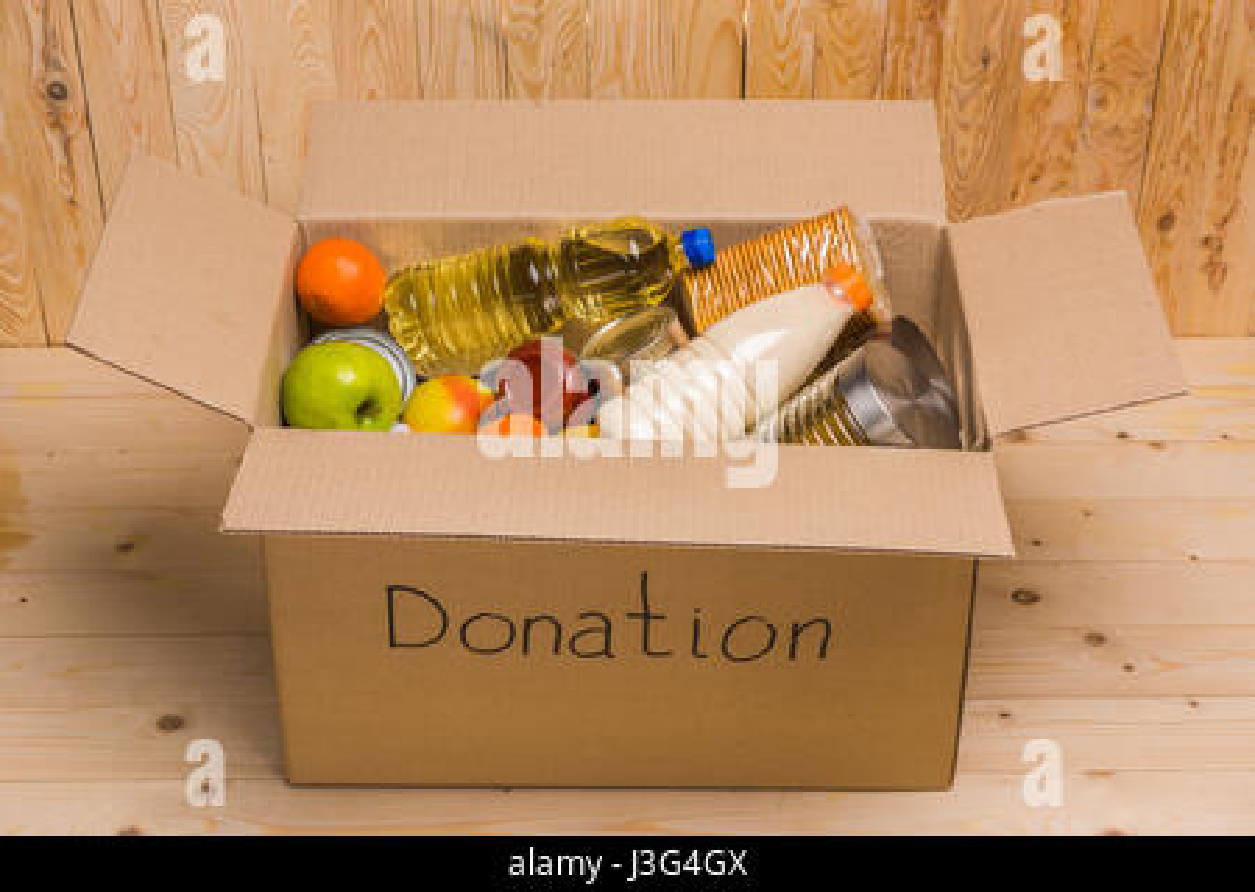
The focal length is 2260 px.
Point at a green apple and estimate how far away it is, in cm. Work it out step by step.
Pixel: (341, 388)
Endpoints: (285, 383), (400, 397)
Size in pixels = sqrt((400 - 285)**2 + (397 - 383)**2) = 116 px
Real size ~ 7.5 cm
Distance from the camera = focal length * real size / size in pixels = 2260 * 7.5 / 116 = 146.1 cm
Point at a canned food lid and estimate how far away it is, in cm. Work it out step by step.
Pixel: (902, 391)
Endpoints: (871, 344), (938, 447)
Size in pixels = sqrt((938 - 871)**2 + (447 - 344)**2) = 123 px
Real size ~ 7.9 cm
Distance from the camera = focal length * real size / size in pixels = 2260 * 7.9 / 123 = 145.2 cm
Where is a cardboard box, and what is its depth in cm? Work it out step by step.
Pixel: (623, 547)
Endpoints: (71, 338), (1175, 388)
Size in pixels = sqrt((1175 - 71)**2 + (388 - 338)**2) = 1105 px
Real size ~ 68.1 cm
Distance from the camera = focal length * real size / size in pixels = 2260 * 68.1 / 1105 = 139.3 cm
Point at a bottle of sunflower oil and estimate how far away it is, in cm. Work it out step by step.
Pixel: (534, 291)
Endpoints: (391, 330), (712, 241)
Size in pixels = sqrt((712 - 391)**2 + (330 - 241)**2) = 333 px
Real size ~ 23.3 cm
Distance from the camera = focal length * real size / size in pixels = 2260 * 23.3 / 333 = 158.1 cm
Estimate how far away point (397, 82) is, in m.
1.86
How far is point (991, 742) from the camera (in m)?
1.52
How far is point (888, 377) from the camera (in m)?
1.44
